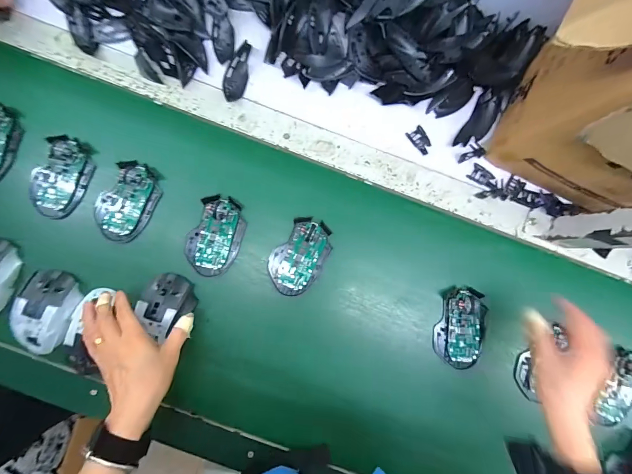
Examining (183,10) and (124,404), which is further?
(183,10)

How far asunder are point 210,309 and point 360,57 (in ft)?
1.40

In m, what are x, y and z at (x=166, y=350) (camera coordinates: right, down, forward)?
(-0.177, 0.134, 0.382)

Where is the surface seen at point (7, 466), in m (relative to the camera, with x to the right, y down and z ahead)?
(-0.827, 0.615, 0.868)

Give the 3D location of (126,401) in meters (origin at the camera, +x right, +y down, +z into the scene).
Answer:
(-0.202, 0.175, 0.345)

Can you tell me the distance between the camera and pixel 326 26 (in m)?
0.48

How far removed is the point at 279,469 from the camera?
0.43 m

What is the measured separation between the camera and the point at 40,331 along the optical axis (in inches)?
17.30

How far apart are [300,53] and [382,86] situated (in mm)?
129

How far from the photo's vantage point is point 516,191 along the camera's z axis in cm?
48.7

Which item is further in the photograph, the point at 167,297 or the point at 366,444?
the point at 366,444

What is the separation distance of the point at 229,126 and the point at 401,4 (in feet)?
0.96

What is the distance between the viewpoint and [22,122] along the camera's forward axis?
468 mm

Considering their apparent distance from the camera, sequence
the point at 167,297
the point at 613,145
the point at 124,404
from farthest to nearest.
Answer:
the point at 167,297 → the point at 124,404 → the point at 613,145

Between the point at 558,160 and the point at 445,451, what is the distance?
0.45 meters

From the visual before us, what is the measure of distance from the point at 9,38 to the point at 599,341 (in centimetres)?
87.7

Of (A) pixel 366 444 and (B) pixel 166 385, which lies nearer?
(B) pixel 166 385

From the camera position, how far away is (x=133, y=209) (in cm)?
46.4

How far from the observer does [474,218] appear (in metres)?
0.49

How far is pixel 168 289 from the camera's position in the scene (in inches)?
17.78

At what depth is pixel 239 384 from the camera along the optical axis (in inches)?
18.68

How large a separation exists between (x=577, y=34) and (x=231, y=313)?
1.602ft

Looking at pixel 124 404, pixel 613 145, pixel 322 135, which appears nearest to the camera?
pixel 613 145
